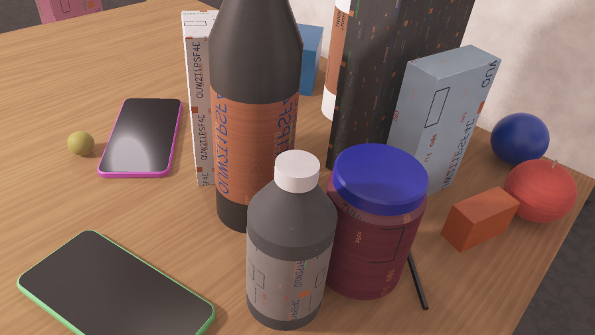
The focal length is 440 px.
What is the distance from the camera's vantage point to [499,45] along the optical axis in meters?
0.821

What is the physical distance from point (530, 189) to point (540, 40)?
0.447 metres

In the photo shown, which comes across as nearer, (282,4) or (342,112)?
(282,4)

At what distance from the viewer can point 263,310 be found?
34.8 centimetres

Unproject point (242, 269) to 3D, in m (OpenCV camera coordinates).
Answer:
(-0.050, 0.094, 0.403)

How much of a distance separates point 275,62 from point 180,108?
301 mm

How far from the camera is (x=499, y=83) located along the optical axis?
0.851 metres

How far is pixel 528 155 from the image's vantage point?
52.3 centimetres

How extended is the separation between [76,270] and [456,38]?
483 millimetres

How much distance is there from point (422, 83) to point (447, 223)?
14.7 centimetres

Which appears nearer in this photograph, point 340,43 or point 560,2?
point 340,43

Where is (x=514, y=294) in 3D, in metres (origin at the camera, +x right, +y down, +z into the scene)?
(0.202, 0.117, 0.406)

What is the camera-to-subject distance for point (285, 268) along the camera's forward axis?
1.007ft

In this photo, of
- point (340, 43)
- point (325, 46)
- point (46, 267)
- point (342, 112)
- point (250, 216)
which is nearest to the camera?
point (250, 216)

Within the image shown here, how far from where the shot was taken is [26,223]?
0.425 meters

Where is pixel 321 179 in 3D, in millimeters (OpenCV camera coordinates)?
(27, 14, 510)

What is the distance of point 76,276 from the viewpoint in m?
0.373

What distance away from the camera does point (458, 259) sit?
433mm

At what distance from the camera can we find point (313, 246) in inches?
11.72

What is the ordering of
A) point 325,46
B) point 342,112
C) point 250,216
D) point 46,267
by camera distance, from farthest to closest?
point 325,46
point 342,112
point 46,267
point 250,216

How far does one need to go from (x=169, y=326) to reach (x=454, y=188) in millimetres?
349

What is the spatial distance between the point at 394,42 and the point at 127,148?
0.323 metres

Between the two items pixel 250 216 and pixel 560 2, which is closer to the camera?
pixel 250 216
